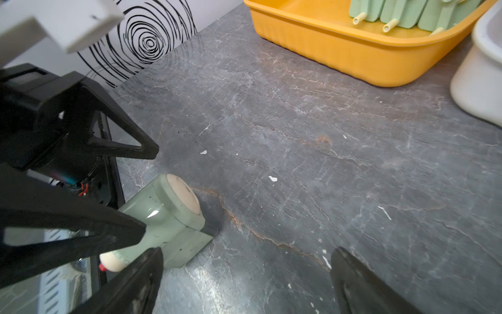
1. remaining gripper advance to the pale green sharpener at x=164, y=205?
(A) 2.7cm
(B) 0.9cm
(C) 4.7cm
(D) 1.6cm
C
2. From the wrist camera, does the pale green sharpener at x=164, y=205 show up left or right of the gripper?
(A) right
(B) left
B
